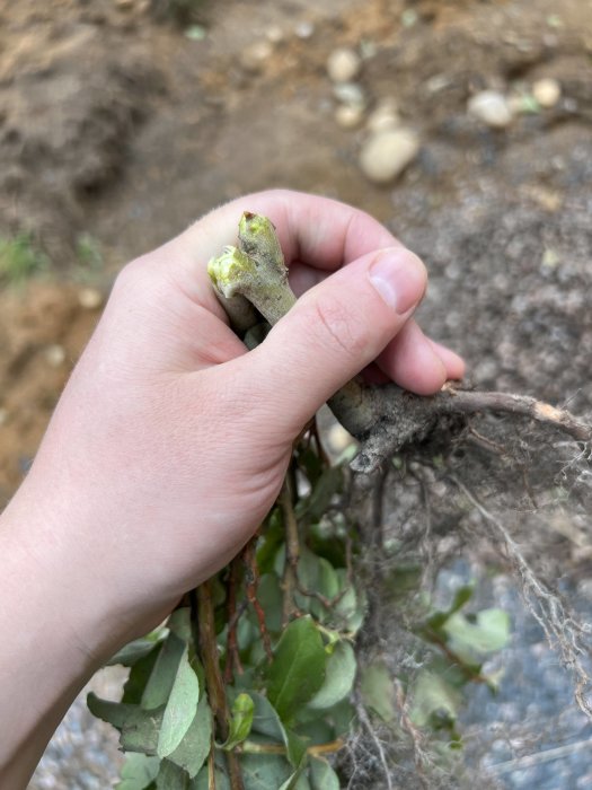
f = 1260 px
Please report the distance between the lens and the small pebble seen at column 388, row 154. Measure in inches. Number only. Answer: 41.9
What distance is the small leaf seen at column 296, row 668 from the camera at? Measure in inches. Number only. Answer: 18.4
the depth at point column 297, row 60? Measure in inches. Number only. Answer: 46.0
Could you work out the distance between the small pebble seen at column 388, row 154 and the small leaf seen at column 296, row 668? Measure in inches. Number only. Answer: 26.6
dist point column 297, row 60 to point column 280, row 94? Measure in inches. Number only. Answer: 1.5
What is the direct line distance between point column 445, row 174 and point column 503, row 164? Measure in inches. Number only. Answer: 1.9
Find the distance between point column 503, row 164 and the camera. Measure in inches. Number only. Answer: 40.7
